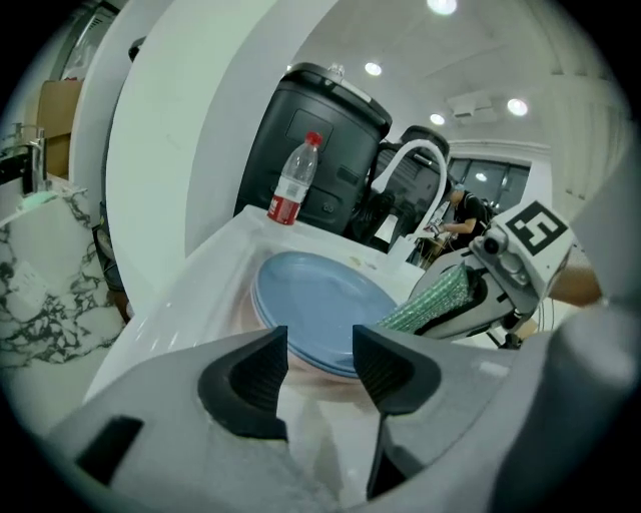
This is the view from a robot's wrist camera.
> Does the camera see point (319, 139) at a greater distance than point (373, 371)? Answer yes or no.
Yes.
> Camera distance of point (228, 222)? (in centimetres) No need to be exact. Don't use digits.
Twenty-six centimetres.
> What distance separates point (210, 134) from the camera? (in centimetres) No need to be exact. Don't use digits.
Fifteen centimetres.
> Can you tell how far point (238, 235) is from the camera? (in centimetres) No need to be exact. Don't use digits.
Twenty-five centimetres.
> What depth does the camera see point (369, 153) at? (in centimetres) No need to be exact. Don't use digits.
Sixty-one centimetres.
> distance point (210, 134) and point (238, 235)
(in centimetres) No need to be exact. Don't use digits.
Seventeen centimetres.
